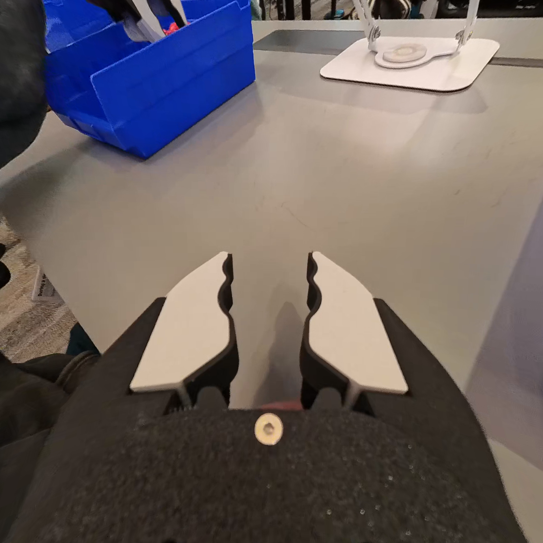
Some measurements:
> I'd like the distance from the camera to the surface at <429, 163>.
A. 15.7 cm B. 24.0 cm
B
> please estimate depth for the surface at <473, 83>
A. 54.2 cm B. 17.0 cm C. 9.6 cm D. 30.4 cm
D
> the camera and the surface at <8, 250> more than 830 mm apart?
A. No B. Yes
B
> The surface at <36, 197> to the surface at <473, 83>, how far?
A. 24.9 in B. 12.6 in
A
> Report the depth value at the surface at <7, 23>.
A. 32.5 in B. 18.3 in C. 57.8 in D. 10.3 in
D
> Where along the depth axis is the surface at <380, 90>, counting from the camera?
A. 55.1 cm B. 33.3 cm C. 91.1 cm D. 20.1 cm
B
